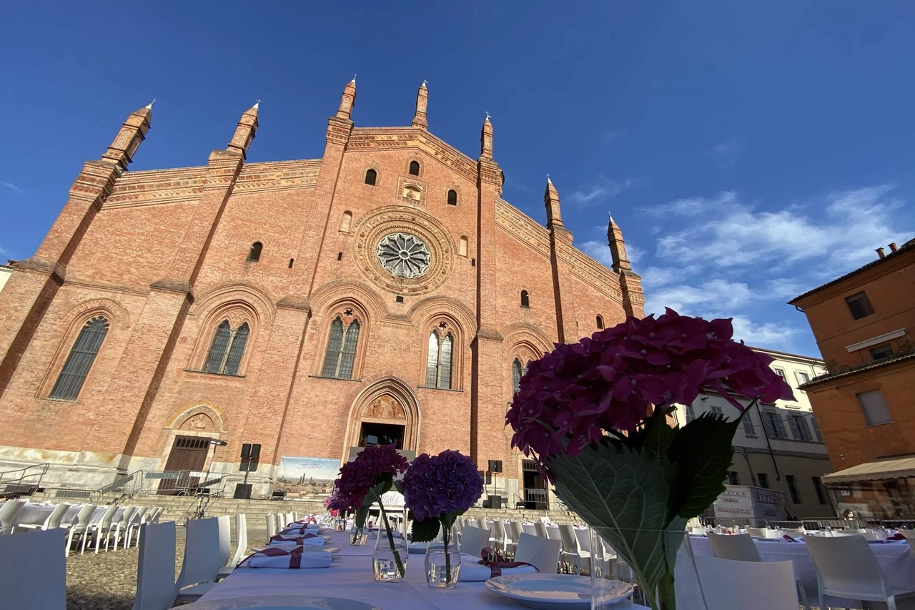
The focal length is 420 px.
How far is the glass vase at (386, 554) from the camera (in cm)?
218.6
